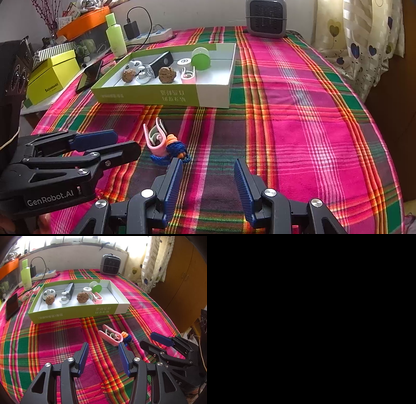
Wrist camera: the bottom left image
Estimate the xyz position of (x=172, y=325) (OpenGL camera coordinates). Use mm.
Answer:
(288, -6, -243)

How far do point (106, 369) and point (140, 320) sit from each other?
16.1 cm

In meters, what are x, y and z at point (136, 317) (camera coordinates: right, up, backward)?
(0.094, 0.018, -0.214)

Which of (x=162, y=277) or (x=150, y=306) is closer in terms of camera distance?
(x=150, y=306)

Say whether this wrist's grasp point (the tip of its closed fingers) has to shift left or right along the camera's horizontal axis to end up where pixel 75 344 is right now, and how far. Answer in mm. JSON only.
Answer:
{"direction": "left", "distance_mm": 51}

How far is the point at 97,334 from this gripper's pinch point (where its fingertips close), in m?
0.033

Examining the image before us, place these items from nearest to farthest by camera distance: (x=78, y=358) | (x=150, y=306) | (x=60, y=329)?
(x=78, y=358)
(x=60, y=329)
(x=150, y=306)

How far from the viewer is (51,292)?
0.187 m

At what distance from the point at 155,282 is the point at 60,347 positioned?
108.5 cm

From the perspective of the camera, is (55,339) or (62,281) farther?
(62,281)

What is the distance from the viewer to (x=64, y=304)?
0.190 metres

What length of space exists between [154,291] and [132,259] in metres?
0.552

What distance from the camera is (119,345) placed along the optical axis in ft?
0.369

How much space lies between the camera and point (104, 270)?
38.8 centimetres

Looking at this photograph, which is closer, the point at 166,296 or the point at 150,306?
the point at 150,306

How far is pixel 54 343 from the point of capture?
0.412ft

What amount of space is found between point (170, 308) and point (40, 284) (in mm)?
1214

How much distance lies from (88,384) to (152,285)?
1099 millimetres

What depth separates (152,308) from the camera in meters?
0.277

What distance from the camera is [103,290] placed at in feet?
0.897

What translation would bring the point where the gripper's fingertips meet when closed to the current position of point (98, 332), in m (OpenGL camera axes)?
(-0.010, 0.018, -0.020)

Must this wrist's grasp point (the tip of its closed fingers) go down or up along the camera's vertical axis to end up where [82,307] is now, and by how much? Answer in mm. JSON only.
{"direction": "up", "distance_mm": 67}

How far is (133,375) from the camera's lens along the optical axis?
6.1 cm

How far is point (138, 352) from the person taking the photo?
0.488ft

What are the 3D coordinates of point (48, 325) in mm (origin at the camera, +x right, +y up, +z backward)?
(-120, -4, -144)

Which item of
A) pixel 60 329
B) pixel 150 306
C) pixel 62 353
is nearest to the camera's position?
pixel 62 353

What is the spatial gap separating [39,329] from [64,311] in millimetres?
72
